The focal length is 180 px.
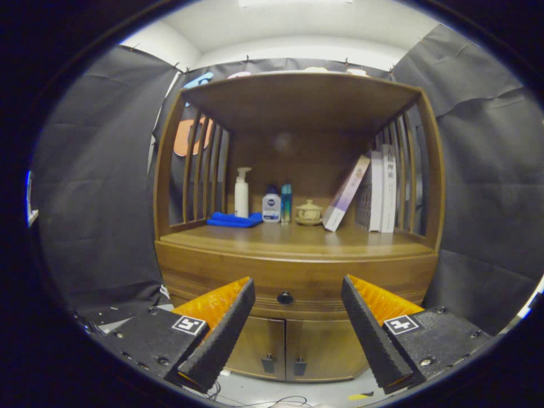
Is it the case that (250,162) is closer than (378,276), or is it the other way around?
(378,276)

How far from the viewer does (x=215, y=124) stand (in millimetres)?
525

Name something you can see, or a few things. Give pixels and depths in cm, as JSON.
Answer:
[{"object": "dark drawer knob", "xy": [284, 298], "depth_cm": 25.8}, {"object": "wooden cabinet", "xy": [298, 266], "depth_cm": 26.2}, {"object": "folded blue cloth", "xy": [234, 220], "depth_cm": 50.5}, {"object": "slim teal bottle", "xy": [287, 203], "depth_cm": 58.5}, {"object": "bench", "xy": [293, 237], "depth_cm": 39.8}, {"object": "lidded ceramic cup", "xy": [307, 213], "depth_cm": 53.7}]

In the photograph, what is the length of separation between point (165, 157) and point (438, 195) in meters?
0.56

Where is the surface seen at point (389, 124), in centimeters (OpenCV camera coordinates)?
(34.5, -28.4, 41.6)

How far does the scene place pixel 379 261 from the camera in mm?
234

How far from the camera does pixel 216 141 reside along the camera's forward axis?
55.9 centimetres

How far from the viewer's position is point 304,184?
0.61 metres

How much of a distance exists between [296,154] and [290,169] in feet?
0.20

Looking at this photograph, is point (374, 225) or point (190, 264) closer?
point (190, 264)

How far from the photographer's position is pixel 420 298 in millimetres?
212

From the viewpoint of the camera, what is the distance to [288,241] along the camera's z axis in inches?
14.16

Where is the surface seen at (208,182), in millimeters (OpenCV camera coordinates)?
(-192, -75, 525)

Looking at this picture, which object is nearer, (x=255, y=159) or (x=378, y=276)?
(x=378, y=276)

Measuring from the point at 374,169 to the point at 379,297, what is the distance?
0.42 meters

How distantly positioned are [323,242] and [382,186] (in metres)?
0.25

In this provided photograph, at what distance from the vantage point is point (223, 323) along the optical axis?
0.261ft

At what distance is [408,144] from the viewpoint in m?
0.33
